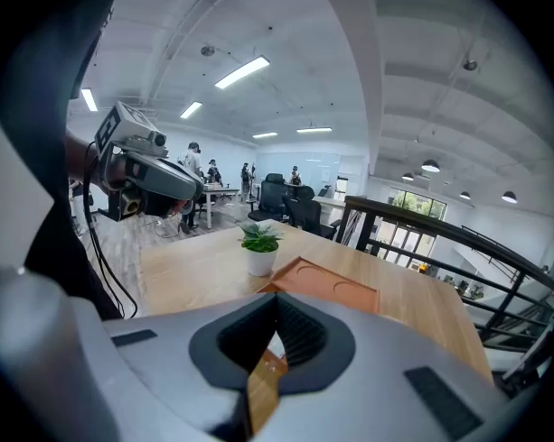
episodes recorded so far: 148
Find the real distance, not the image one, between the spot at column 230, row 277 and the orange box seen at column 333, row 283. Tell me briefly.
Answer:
They're about 0.30 meters apart.
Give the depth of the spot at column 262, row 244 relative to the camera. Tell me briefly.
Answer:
Roughly 0.39 meters.
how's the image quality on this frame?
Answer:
It's brightly lit with strong fisheye distortion and dark corners, and the background is a bit soft.
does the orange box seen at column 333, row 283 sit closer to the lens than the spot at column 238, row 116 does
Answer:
Yep
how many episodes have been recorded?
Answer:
148 episodes
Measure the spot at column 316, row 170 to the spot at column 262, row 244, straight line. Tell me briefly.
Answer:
It's about 5.27 meters.
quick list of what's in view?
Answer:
table, plant, tray, grippers, office chairs, people, railing, ceiling lights
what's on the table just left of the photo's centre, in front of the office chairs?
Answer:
small potted plant
